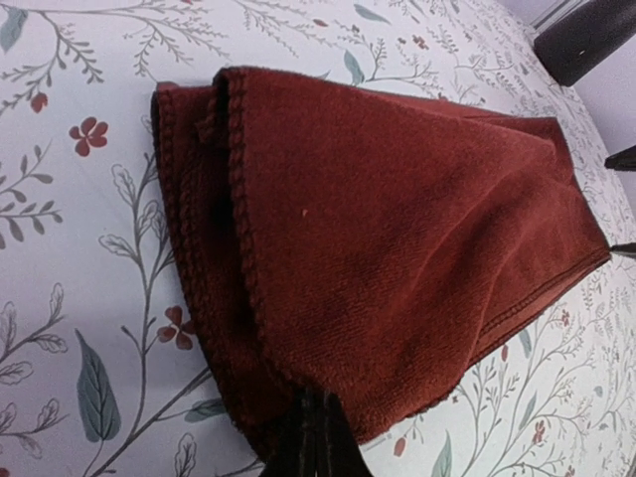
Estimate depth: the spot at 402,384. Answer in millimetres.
111mm
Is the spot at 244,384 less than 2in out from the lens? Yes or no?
No
